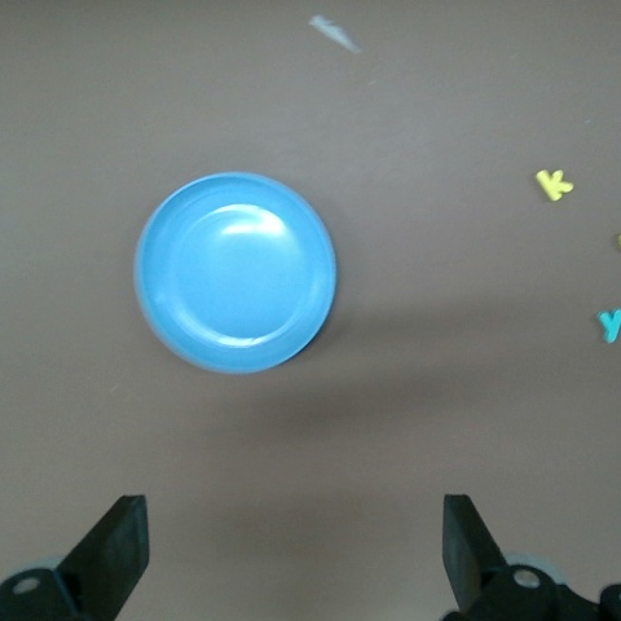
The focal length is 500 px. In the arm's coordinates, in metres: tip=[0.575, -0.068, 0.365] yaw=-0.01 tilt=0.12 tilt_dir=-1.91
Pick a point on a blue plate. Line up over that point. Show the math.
Blue plate: at (237, 261)
Spot straight below the gripper: (332, 304)
Offset right in the image ≈ -0.096 m
Offset up in the image ≈ 0.046 m
Image right, in the arm's axes = (cos(yaw), sin(yaw)) = (cos(-0.01), sin(-0.01)) = (1.000, -0.010)
Image up, in the arm's axes = (-sin(yaw), cos(yaw)) = (0.010, 1.000)
Move = offset right × image right + offset up × image up = -0.096 × (1.000, -0.010) + 0.046 × (0.010, 1.000) = (-0.096, 0.047) m
New position = tip + move = (0.575, -0.068) + (-0.096, 0.047) = (0.479, -0.021) m
Distance to move = √((-0.096)² + 0.047²) = 0.107 m
Lined up already (within 0.02 m)? 0.107 ≥ 0.02, so no
